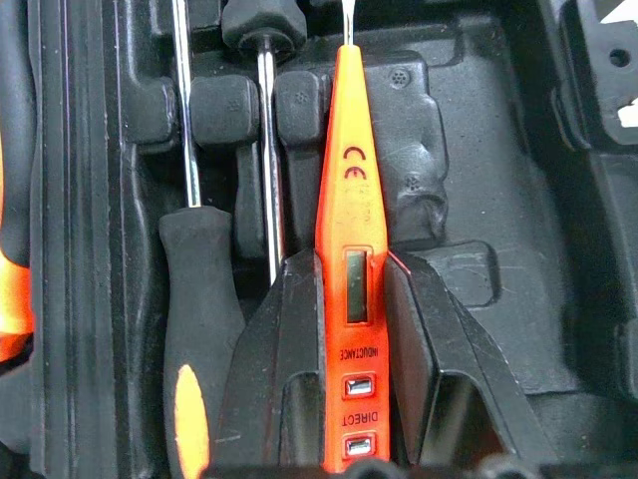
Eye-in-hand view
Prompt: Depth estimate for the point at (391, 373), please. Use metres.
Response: 0.09 meters

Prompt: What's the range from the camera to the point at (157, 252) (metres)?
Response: 0.11 meters

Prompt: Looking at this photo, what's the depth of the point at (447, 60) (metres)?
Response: 0.12 meters

